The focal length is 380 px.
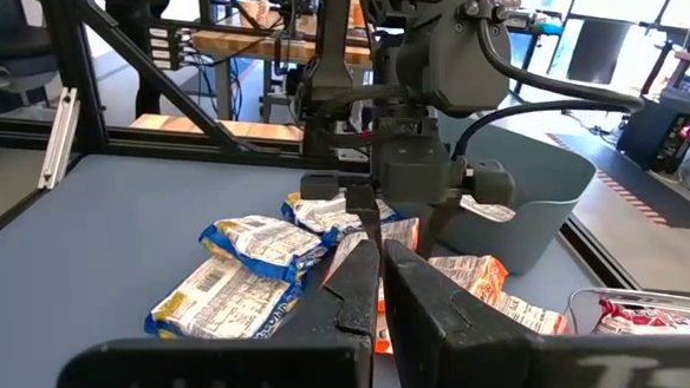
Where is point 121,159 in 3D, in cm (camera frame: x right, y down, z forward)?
(-35.7, -5.5, 61.4)

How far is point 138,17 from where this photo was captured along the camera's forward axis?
150.1cm

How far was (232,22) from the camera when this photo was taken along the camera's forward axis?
1.636 meters

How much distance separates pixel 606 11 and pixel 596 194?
2306 mm

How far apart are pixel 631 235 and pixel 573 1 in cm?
289.5

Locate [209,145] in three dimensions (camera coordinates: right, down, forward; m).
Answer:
(-0.228, -0.082, 0.649)

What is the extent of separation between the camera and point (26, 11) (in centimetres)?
213.2

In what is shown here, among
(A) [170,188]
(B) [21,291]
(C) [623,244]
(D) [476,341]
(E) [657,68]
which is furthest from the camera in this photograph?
(E) [657,68]

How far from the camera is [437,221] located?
337 mm

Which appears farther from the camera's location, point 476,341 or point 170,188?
point 170,188

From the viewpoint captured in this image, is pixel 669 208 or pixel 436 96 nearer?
pixel 436 96

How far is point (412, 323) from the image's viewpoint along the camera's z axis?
0.073m

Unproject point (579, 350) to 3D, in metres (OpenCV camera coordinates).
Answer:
(0.021, 0.014, 0.034)

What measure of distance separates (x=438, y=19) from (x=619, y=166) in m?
3.491

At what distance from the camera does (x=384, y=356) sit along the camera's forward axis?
0.348 m

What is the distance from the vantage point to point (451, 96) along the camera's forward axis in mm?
241

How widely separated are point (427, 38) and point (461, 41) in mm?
26

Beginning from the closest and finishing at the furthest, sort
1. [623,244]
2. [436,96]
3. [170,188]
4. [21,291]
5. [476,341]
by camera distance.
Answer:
1. [476,341]
2. [436,96]
3. [21,291]
4. [170,188]
5. [623,244]

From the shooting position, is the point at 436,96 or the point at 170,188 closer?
the point at 436,96

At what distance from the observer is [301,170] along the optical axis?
25.40 inches

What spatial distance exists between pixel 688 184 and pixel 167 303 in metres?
3.735

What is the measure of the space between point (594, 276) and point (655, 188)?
2.980 metres

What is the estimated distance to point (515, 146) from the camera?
1.826ft
